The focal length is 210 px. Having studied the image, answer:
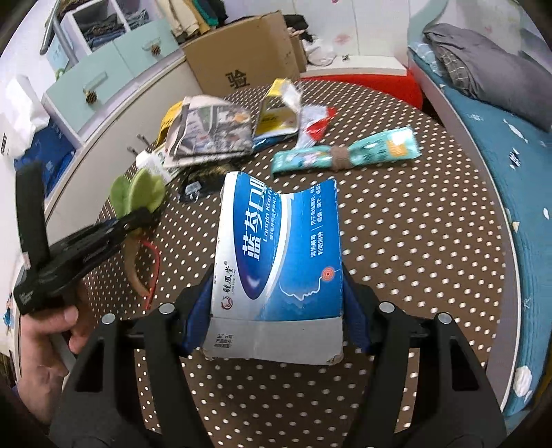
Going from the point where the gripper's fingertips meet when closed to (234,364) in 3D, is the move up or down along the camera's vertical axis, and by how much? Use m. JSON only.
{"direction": "down", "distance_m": 0.077}

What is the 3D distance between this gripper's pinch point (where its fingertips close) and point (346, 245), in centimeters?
5.9

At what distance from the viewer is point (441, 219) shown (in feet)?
0.457

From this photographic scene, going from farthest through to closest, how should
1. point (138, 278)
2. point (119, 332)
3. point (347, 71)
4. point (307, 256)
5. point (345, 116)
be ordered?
1. point (347, 71)
2. point (345, 116)
3. point (138, 278)
4. point (307, 256)
5. point (119, 332)

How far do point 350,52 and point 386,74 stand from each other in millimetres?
388

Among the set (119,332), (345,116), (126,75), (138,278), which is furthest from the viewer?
(126,75)

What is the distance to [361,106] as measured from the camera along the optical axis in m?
0.247

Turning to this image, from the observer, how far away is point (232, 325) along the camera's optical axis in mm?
92

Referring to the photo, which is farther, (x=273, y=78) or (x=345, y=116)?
(x=273, y=78)

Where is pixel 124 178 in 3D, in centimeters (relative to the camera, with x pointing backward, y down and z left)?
(-19.7, -3.9, 17.6)

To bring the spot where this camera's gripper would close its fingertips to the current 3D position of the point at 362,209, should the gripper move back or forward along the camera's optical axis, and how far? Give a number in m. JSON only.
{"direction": "forward", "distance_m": 0.038}

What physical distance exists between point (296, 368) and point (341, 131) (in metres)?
0.240

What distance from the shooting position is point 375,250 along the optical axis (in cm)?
14.6

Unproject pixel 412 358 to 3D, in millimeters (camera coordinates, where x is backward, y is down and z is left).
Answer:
(-95, 98, -90)

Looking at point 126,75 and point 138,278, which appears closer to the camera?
point 138,278

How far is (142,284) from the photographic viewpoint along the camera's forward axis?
187 mm

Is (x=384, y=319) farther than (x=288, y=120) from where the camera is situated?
No

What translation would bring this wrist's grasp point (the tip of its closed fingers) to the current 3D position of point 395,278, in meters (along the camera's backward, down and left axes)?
(-0.001, 0.011, -0.083)

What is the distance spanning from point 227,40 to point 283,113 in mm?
828

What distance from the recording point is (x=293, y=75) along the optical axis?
92.9cm

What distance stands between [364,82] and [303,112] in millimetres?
1166

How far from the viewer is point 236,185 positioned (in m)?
0.123

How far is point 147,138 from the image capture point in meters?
0.706

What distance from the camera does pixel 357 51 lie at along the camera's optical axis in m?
1.122

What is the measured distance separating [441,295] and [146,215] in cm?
28.1

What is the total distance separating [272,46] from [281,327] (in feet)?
3.218

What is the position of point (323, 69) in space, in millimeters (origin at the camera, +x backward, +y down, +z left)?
(-1078, -885, -288)
